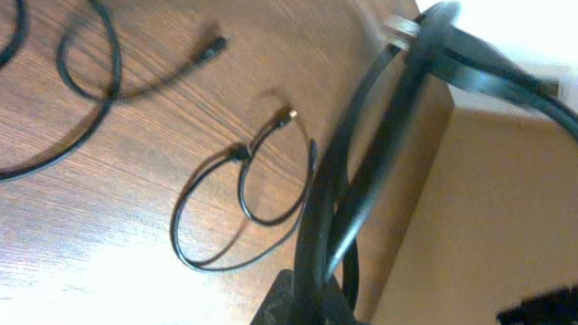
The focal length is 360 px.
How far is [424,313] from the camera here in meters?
0.834

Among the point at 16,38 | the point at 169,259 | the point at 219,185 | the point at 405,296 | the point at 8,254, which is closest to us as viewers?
the point at 16,38

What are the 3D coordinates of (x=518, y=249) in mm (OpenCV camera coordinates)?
(523, 198, 779)

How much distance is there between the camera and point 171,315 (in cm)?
42.0

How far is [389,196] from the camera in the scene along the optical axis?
794mm

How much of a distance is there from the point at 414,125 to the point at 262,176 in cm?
46.7

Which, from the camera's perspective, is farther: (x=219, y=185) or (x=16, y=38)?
(x=219, y=185)

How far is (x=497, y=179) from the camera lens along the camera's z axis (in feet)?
2.818

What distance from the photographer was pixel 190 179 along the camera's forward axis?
39.3 cm

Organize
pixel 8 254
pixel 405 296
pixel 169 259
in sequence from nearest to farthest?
pixel 8 254 → pixel 169 259 → pixel 405 296

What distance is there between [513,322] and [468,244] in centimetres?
70.5

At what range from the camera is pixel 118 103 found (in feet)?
1.050

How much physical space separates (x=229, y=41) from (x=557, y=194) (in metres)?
0.809

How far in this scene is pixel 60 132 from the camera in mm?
293

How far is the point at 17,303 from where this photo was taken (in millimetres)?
302

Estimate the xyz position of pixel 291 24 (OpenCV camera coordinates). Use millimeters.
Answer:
(3, -171, 447)

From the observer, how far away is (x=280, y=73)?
45.2cm

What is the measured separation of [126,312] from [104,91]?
223mm

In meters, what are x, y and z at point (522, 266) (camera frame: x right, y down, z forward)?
(0.521, 0.234, 0.763)

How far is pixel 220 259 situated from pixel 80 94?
25.1 cm

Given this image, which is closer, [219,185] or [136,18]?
[136,18]

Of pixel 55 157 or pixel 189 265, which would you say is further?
pixel 189 265

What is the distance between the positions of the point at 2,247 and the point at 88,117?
0.116 meters
